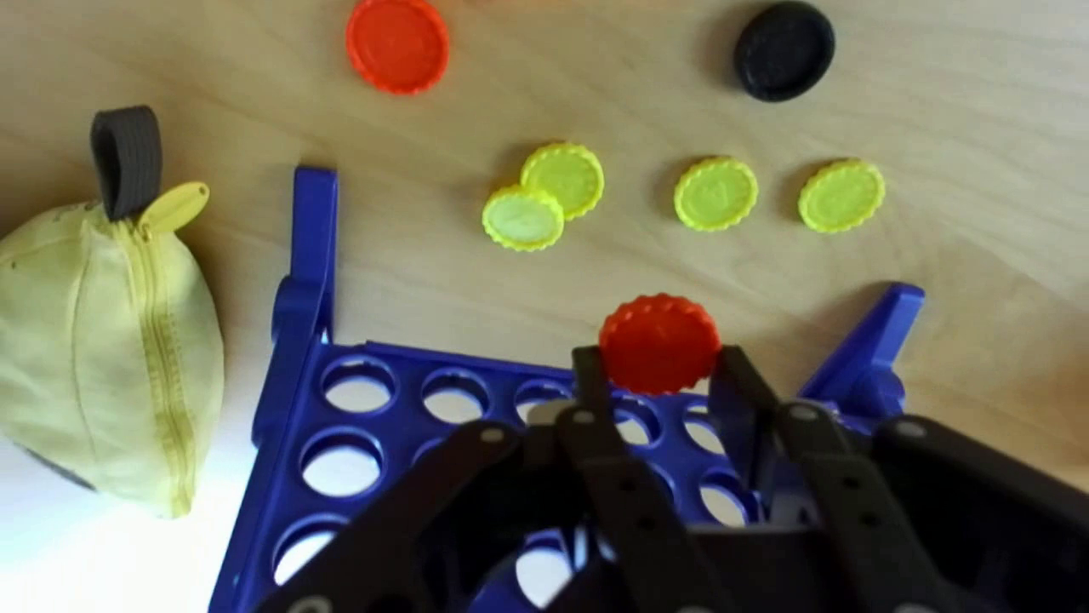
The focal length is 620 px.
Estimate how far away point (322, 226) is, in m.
0.243
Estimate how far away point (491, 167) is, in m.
0.240
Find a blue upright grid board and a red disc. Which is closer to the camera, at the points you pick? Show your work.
Blue upright grid board: pixel (293, 365), depth ≈ 22.7 cm
Red disc: pixel (660, 344), depth ≈ 16.6 cm
Depths: 16.6 < 22.7
Closer to the camera: red disc
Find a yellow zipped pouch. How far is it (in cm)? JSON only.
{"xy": [110, 358], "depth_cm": 24.8}
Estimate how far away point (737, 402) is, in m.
0.145
